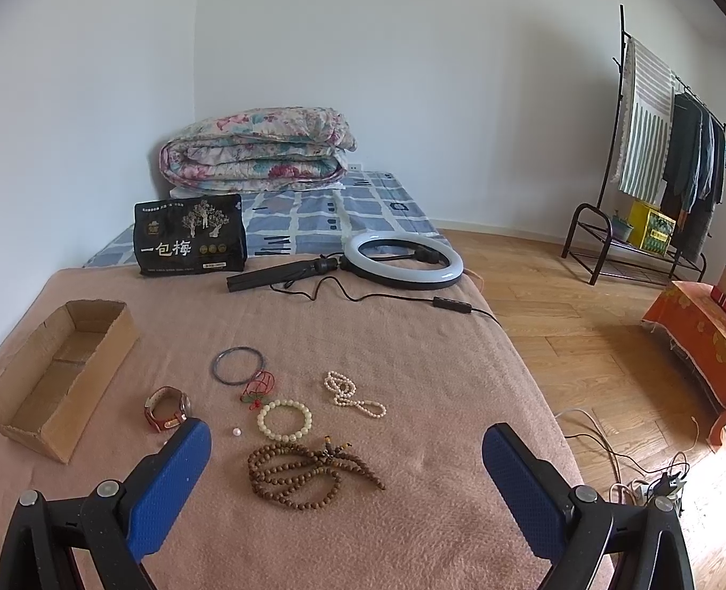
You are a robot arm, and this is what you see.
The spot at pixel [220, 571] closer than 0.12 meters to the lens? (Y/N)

N.

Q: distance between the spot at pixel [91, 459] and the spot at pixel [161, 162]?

~1.113 meters.

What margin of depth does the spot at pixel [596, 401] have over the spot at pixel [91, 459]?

~0.559 meters.

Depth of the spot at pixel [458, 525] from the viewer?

~0.244 meters.

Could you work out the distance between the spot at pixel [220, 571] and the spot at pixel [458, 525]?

~0.222 meters.

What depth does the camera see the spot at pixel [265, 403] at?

~0.357 meters.

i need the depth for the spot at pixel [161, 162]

~0.994 meters.

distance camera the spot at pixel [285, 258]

~0.666 meters.

